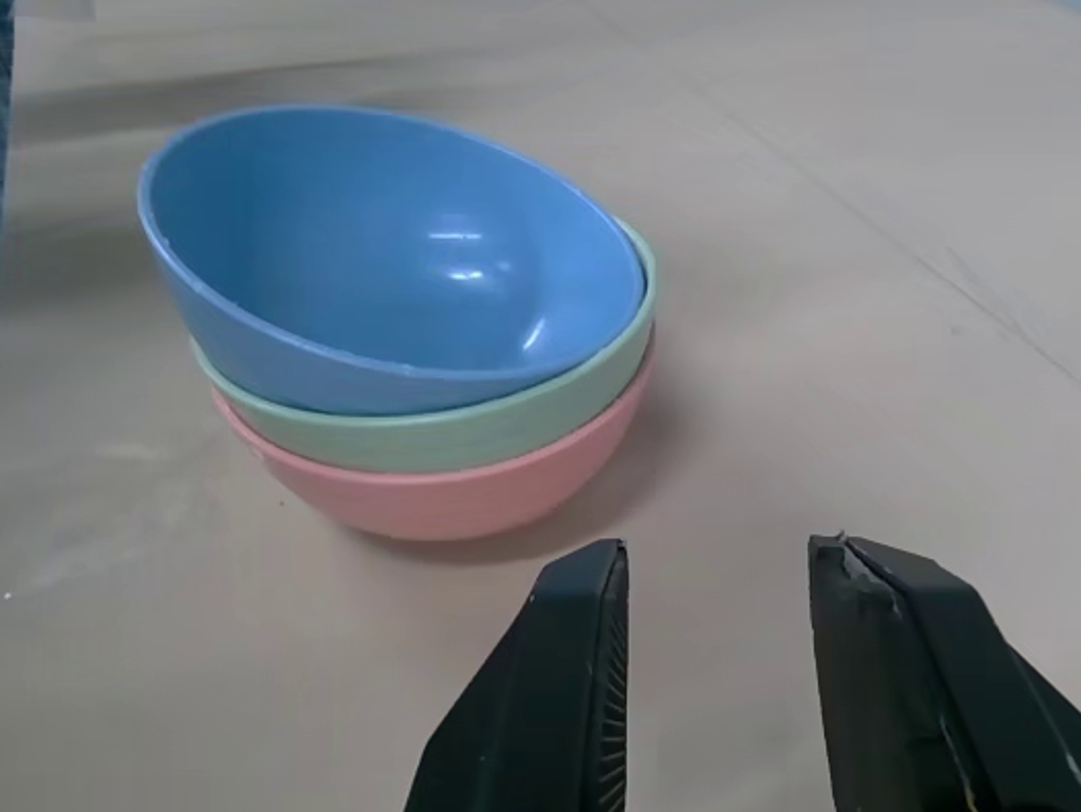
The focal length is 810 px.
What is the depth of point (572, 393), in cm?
21.0
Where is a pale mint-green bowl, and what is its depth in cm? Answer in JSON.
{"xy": [508, 426], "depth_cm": 20.4}
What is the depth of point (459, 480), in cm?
20.8
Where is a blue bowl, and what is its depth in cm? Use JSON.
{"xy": [309, 292], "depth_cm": 26.2}
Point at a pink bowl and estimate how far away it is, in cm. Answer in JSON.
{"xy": [490, 498], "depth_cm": 21.9}
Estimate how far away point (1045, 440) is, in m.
0.32
